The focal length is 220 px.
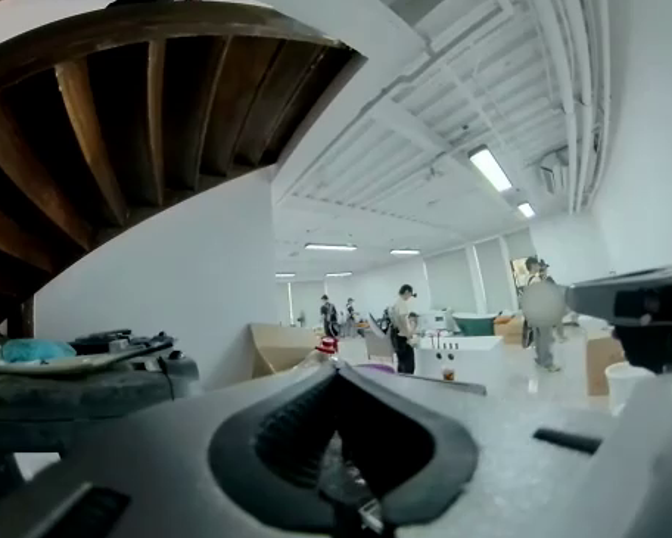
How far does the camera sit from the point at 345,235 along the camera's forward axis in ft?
14.558

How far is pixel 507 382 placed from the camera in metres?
2.438

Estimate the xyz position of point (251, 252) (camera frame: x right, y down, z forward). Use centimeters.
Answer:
(-67.6, -12.6, 170.3)

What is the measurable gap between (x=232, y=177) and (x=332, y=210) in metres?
1.653

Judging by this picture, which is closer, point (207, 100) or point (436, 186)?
point (207, 100)

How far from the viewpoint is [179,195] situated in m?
1.306

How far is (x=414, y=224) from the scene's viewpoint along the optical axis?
4173mm

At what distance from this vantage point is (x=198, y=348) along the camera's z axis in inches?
52.52

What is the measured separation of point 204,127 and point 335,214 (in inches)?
90.15

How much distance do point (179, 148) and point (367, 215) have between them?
2.830 m

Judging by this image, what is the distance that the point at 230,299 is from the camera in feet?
5.052

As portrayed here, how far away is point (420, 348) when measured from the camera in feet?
10.468

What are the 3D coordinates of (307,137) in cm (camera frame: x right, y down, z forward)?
(-20.6, -93.0, 141.6)

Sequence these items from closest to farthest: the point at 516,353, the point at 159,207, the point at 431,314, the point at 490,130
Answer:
the point at 159,207, the point at 490,130, the point at 516,353, the point at 431,314

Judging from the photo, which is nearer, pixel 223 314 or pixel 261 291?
pixel 223 314

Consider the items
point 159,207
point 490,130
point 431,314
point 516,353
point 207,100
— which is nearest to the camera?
point 207,100

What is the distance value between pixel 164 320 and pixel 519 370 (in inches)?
164.98

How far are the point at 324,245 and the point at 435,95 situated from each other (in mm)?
3021

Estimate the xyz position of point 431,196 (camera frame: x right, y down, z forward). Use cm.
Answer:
(143.5, -108.2, 308.7)

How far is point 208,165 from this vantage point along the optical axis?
1.363 meters

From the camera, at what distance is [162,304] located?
1228 mm

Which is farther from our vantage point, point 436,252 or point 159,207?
point 436,252

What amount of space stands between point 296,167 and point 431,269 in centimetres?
518.9
